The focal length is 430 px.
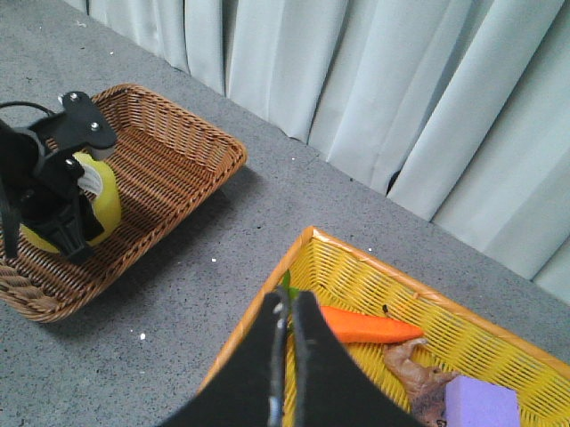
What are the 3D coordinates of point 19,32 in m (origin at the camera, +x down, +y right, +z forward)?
(-0.320, -0.502, 0.818)

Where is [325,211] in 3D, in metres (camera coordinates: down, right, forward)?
(0.011, 0.056, 0.657)

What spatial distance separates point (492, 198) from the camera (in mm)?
605

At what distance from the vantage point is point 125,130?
2.209 feet

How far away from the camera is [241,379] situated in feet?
0.241

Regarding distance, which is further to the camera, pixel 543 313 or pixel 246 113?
pixel 246 113

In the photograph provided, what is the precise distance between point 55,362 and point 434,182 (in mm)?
519

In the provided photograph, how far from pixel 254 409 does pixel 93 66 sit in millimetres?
849

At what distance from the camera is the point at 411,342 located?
1.623 feet

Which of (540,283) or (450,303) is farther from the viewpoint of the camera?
(540,283)

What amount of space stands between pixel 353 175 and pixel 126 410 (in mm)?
457

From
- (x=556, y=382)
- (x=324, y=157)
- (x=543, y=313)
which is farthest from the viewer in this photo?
(x=324, y=157)

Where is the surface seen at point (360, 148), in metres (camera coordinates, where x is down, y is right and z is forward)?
(-0.084, 0.107, 0.652)

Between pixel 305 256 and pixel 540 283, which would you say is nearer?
pixel 305 256

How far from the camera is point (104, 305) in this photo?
499 millimetres

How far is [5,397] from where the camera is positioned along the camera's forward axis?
42.2 centimetres

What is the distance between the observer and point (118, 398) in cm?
44.0

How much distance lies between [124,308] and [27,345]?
99 millimetres

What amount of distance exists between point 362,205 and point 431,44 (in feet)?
0.841

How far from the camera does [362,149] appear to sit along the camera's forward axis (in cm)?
65.0

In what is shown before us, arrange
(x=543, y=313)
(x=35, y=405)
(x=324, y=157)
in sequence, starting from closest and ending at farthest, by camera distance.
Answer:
(x=35, y=405) → (x=543, y=313) → (x=324, y=157)

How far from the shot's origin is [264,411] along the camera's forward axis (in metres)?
0.064

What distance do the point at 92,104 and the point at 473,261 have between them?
0.536 meters
